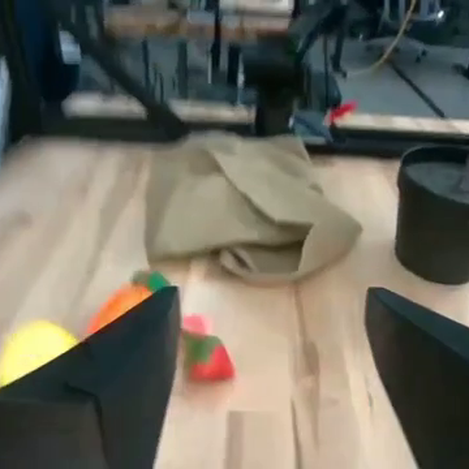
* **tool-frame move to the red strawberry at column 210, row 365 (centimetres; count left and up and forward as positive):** (+3.4, -12.9, +14.2)
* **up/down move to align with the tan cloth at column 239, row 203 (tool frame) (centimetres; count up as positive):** -6.8
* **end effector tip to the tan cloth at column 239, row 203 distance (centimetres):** 32.9
